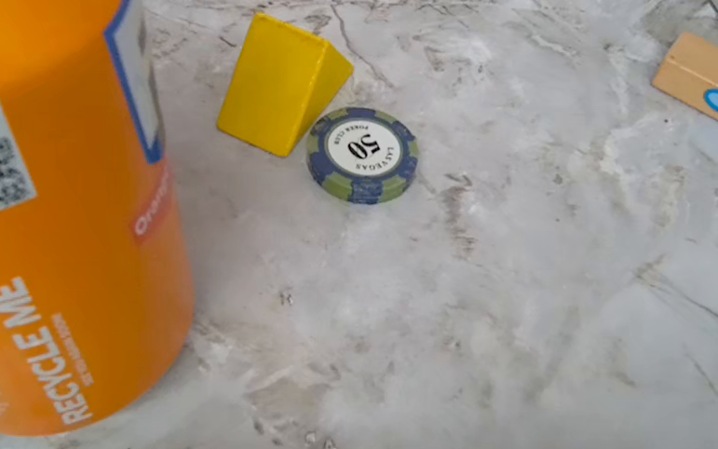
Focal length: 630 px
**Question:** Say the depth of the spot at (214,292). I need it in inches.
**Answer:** roughly 7.5 inches

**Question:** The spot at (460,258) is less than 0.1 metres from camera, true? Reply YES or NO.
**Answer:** NO

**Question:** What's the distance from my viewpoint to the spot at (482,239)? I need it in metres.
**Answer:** roughly 0.216 metres

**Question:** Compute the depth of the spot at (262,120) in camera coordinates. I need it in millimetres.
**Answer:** roughly 229 millimetres

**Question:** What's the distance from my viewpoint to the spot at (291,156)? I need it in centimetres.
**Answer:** roughly 23.0 centimetres

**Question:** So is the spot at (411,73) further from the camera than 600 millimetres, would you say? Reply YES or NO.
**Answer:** NO

